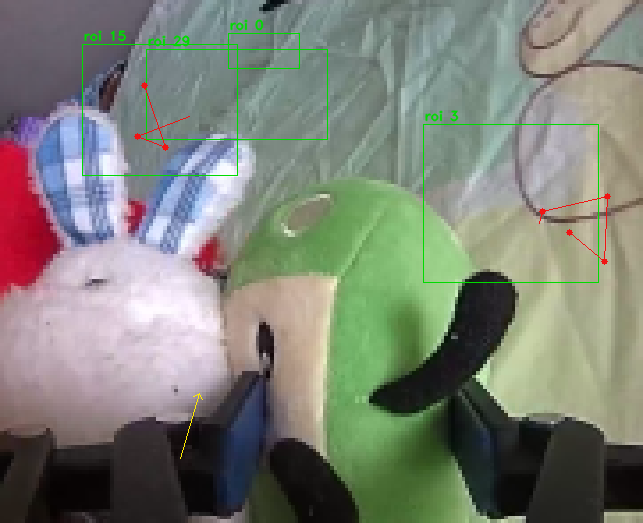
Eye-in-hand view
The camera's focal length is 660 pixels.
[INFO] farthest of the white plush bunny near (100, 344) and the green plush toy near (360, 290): The white plush bunny.
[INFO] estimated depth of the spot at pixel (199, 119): 44.3 cm.
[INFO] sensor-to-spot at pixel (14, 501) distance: 7.0 cm.
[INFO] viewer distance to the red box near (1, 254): 27.6 cm.
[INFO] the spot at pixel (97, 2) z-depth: 77.9 cm.
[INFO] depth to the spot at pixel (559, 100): 20.9 cm.
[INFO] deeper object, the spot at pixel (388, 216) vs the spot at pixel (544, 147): The spot at pixel (544, 147).
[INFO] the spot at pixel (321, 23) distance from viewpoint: 35.9 cm.
